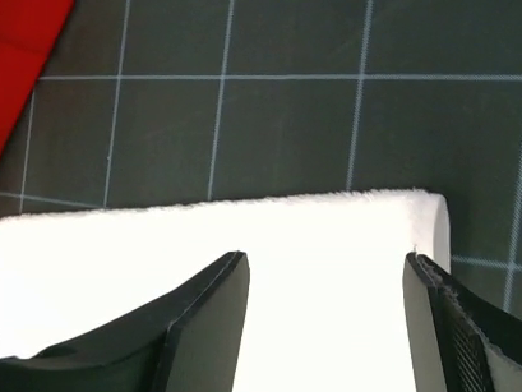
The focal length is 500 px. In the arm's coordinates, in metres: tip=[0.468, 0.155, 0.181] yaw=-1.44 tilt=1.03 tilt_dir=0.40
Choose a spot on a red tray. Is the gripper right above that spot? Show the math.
Red tray: at (14, 8)
Spot straight below the gripper: (440, 262)
Offset right in the image ~ -0.309 m
Offset up in the image ~ 0.193 m
Image right, in the arm's axes = (cos(yaw), sin(yaw)) = (cos(-1.44), sin(-1.44)) = (0.130, -0.991)
Image up, in the arm's axes = (-sin(yaw), cos(yaw)) = (0.991, 0.130)
Move = offset right * image right + offset up * image up = -0.309 * (0.130, -0.991) + 0.193 * (0.991, 0.130) = (0.151, 0.331) m
Goal = tip + move = (0.468, 0.155) + (0.151, 0.331) = (0.619, 0.486) m
Length of the move = sqrt(0.151**2 + 0.331**2) = 0.364 m
Lined up (within 0.02 m)? 0.364 >= 0.02, so no
